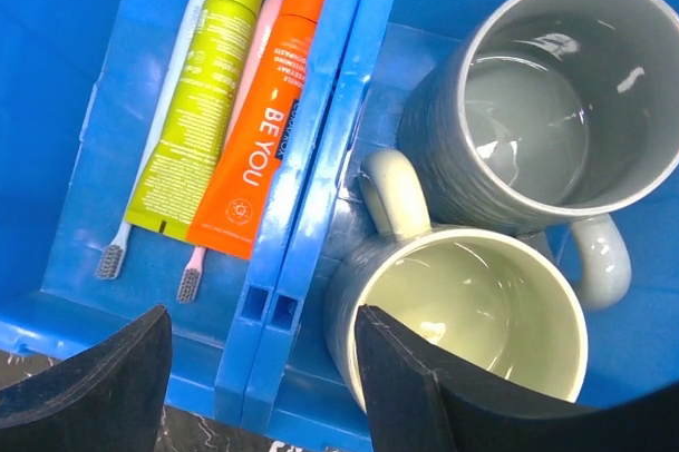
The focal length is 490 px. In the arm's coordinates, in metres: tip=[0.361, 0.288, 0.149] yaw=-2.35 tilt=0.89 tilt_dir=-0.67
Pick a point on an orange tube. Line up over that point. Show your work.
Orange tube: at (265, 139)
Spot straight below the gripper: (254, 306)
Offset right in the image ≈ -0.007 m, ignoring height (the point only appears right of the landing spot because of the viewpoint)
Offset up in the image ≈ 0.079 m
Image right, in the arm's axes = (cos(yaw), sin(yaw)) = (cos(-2.35), sin(-2.35)) = (-0.703, -0.711)
Image up, in the arm's axes = (-sin(yaw), cos(yaw)) = (0.711, -0.703)
Move = offset right × image right + offset up × image up = -0.007 × (-0.703, -0.711) + 0.079 × (0.711, -0.703) = (0.061, -0.051) m
Target = tip + move = (0.361, 0.288) + (0.061, -0.051) = (0.422, 0.237) m
Length of the move = √(0.061² + (-0.051)²) = 0.080 m
Lined up before the move (within 0.02 m)? 0.080 ≥ 0.02, so no
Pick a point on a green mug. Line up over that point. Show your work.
Green mug: at (466, 306)
Spot straight below the gripper: (254, 306)
Offset right in the image ≈ 0.089 m
Offset up in the image ≈ -0.006 m
Image right, in the arm's axes = (cos(yaw), sin(yaw)) = (cos(-2.35), sin(-2.35)) = (-0.703, -0.711)
Image up, in the arm's axes = (-sin(yaw), cos(yaw)) = (0.711, -0.703)
Move = offset right × image right + offset up × image up = 0.089 × (-0.703, -0.711) + (-0.006) × (0.711, -0.703) = (-0.067, -0.059) m
Target = tip + move = (0.361, 0.288) + (-0.067, -0.059) = (0.294, 0.229) m
Length of the move = √((-0.067)² + (-0.059)²) = 0.089 m
Lined up before the move (within 0.02 m)? 0.089 ≥ 0.02, so no
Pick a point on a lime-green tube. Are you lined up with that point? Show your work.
Lime-green tube: at (193, 116)
Spot straight below the gripper: (254, 306)
Offset right in the image ≈ -0.045 m
Offset up in the image ≈ 0.092 m
Image right, in the arm's axes = (cos(yaw), sin(yaw)) = (cos(-2.35), sin(-2.35)) = (-0.703, -0.711)
Image up, in the arm's axes = (-sin(yaw), cos(yaw)) = (0.711, -0.703)
Move = offset right × image right + offset up × image up = -0.045 × (-0.703, -0.711) + 0.092 × (0.711, -0.703) = (0.097, -0.033) m
Target = tip + move = (0.361, 0.288) + (0.097, -0.033) = (0.458, 0.255) m
Length of the move = √(0.097² + (-0.033)²) = 0.102 m
Lined up (within 0.02 m)? 0.102 ≥ 0.02, so no
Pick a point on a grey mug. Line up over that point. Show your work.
Grey mug: at (566, 106)
Spot straight below the gripper: (254, 306)
Offset right in the image ≈ 0.148 m
Offset up in the image ≈ 0.095 m
Image right, in the arm's axes = (cos(yaw), sin(yaw)) = (cos(-2.35), sin(-2.35)) = (-0.703, -0.711)
Image up, in the arm's axes = (-sin(yaw), cos(yaw)) = (0.711, -0.703)
Move = offset right × image right + offset up × image up = 0.148 × (-0.703, -0.711) + 0.095 × (0.711, -0.703) = (-0.036, -0.172) m
Target = tip + move = (0.361, 0.288) + (-0.036, -0.172) = (0.325, 0.116) m
Length of the move = √((-0.036)² + (-0.172)²) = 0.176 m
Lined up before the move (within 0.02 m)? 0.176 ≥ 0.02, so no
